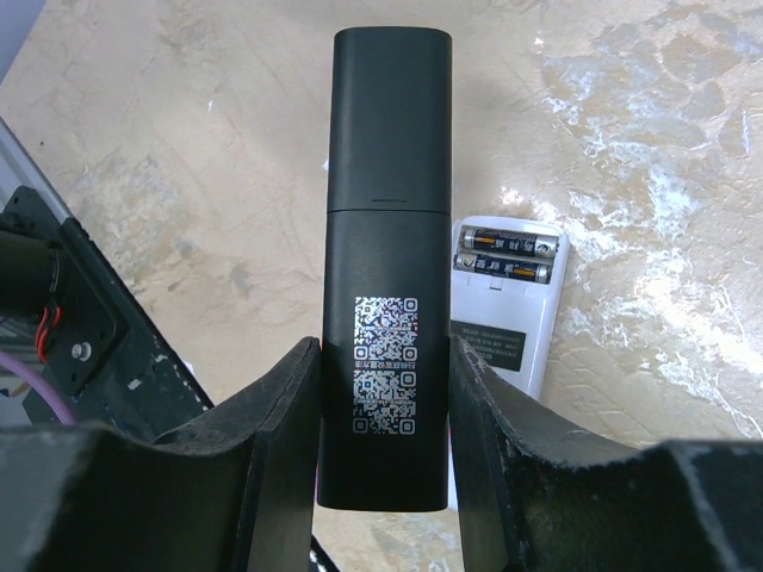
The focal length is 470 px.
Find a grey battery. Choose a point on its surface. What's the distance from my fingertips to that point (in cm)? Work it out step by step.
Where the fingertips would meet: pixel (386, 349), depth ~ 14.9 cm
Grey battery: pixel (478, 238), depth ~ 21.9 cm
Ahead = object depth - fingertip depth = 21.9 - 14.9 = 7.0 cm
Right of the fingertips ~ 4.2 cm
Down from the fingertips ~ -4.3 cm
Total distance = sqrt(ahead**2 + right**2 + down**2) = sqrt(7.0**2 + 4.2**2 + (-4.3)**2) = 9.2 cm
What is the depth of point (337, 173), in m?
0.14
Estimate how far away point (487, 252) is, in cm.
22.3
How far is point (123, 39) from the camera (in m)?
0.39
